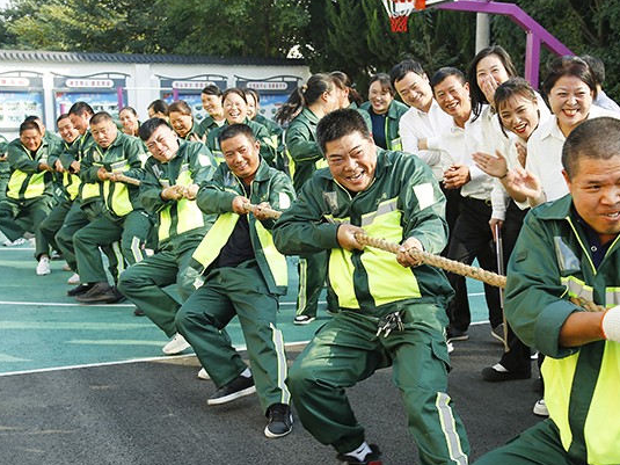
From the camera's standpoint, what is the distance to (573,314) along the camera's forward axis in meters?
2.37

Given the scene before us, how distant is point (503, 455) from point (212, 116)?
24.4 ft

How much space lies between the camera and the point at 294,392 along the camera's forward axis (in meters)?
3.50

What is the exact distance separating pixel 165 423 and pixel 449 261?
211 centimetres

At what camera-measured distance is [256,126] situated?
29.2 feet

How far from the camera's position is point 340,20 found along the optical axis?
1003 inches

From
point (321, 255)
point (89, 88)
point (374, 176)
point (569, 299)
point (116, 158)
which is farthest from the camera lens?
point (89, 88)

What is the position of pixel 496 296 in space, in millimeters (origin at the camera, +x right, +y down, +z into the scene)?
(1305, 446, 5970)

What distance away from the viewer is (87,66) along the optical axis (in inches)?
983

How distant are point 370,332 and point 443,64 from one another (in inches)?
742

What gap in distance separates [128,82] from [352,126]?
22624 millimetres

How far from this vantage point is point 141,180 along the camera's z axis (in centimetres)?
678

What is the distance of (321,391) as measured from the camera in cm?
351

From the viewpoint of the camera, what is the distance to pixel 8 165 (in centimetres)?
1119

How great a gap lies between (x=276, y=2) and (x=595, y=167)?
26260 millimetres

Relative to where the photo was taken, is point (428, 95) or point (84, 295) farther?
point (84, 295)

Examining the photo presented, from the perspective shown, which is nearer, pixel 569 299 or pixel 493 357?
pixel 569 299

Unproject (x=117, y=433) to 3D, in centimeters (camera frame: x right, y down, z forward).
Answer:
(-100, 105, 452)

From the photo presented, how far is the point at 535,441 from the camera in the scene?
8.46 feet

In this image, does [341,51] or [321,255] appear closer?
[321,255]

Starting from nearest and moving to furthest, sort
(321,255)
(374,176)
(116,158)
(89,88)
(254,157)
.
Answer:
1. (374,176)
2. (254,157)
3. (321,255)
4. (116,158)
5. (89,88)

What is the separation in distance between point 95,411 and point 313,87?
3143mm

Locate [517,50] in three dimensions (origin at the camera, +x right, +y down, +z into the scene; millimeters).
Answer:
(4305, -3776, 17804)
